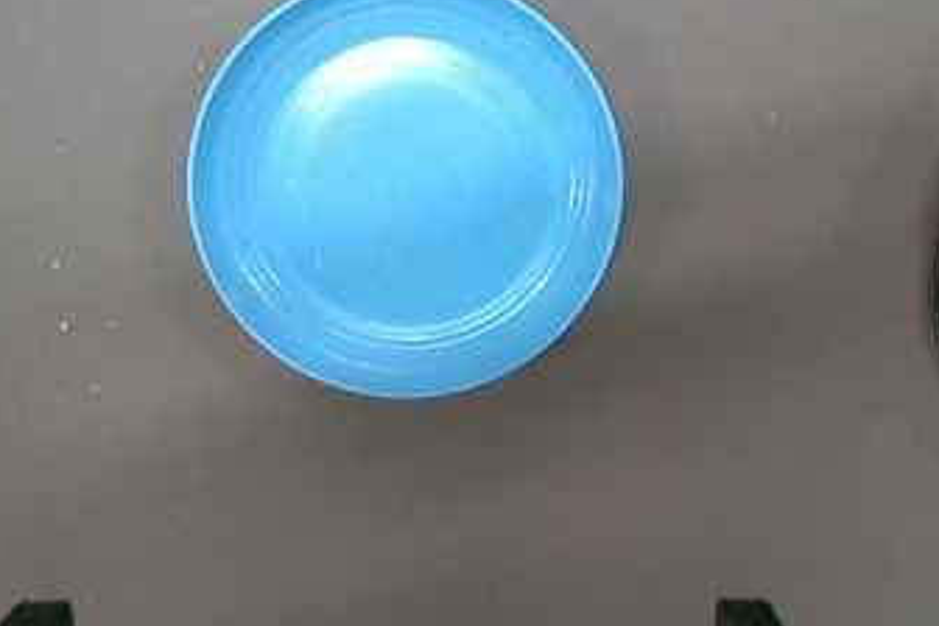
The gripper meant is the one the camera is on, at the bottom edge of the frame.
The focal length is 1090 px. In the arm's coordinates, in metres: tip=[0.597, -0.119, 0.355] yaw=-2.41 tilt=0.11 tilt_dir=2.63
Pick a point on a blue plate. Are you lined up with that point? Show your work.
Blue plate: pixel (409, 177)
Going straight down, the gripper lands at: (419, 204)
Gap right in the image: about -0.005 m
Gap up in the image: about 0.012 m
Image right, in the arm's axes = (cos(yaw), sin(yaw)) = (cos(-2.41), sin(-2.41)) = (-0.744, -0.668)
Image up, in the arm's axes = (-sin(yaw), cos(yaw)) = (0.668, -0.744)
Move = gap right * image right + gap up * image up = -0.005 * (-0.744, -0.668) + 0.012 * (0.668, -0.744) = (0.012, -0.006) m
New position = tip + move = (0.597, -0.119) + (0.012, -0.006) = (0.609, -0.125) m
Distance to move = sqrt(0.012^2 + (-0.006)^2) = 0.013 m
Lined up (within 0.02 m)? 0.013 < 0.02, so yes
